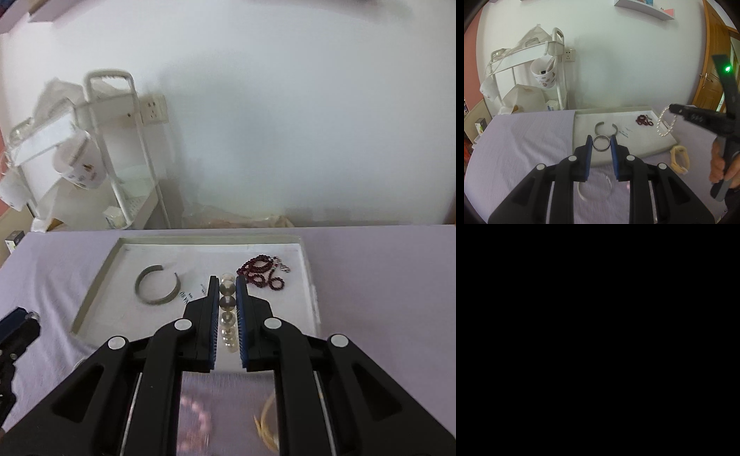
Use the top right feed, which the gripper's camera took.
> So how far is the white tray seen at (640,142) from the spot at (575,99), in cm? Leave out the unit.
59.3
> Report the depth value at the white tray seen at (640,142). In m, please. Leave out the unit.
0.279
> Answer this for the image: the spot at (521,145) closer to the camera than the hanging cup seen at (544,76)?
Yep.
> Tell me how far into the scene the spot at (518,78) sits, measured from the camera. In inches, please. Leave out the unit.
22.6
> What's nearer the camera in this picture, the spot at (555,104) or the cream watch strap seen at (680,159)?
cream watch strap seen at (680,159)
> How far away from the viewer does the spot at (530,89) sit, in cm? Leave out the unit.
52.4
